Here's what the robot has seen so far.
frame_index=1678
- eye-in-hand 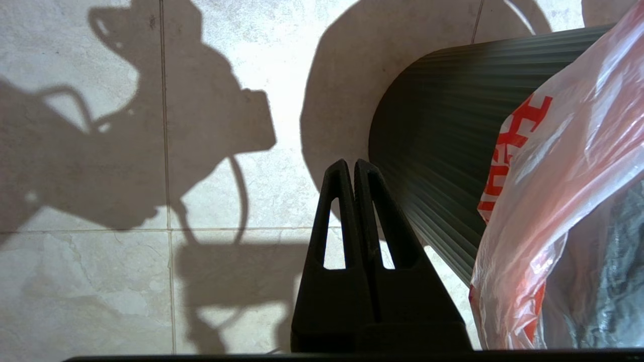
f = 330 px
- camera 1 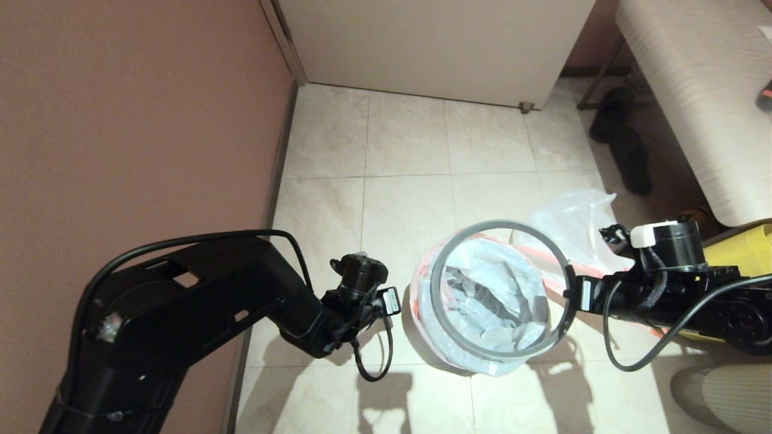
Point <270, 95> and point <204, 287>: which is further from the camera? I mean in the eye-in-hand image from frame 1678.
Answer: Point <204, 287>
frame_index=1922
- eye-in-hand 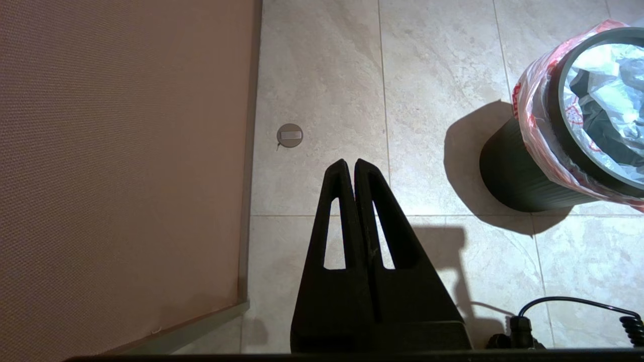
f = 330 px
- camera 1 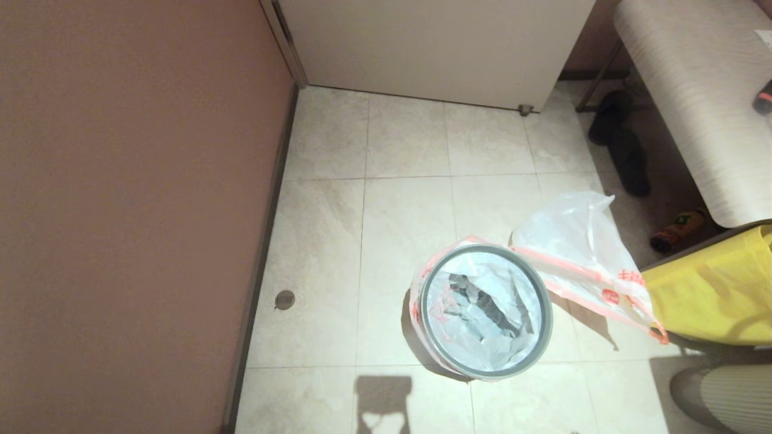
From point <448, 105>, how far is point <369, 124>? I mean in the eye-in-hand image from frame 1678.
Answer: 4.8 inches
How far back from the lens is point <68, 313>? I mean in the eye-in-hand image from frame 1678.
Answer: 13.8 inches
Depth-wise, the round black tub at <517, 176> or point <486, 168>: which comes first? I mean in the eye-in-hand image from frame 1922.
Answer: The round black tub at <517, 176>
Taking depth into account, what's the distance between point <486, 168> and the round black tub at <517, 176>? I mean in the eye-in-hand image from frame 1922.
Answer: 4.1 inches
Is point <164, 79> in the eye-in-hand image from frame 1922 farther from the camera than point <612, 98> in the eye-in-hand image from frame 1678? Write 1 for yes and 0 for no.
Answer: 1
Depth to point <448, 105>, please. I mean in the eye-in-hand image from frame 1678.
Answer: 9.5 inches
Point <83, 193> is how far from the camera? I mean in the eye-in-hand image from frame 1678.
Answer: 12.2 inches
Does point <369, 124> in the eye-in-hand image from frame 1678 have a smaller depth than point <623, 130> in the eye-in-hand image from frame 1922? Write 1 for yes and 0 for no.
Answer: 1
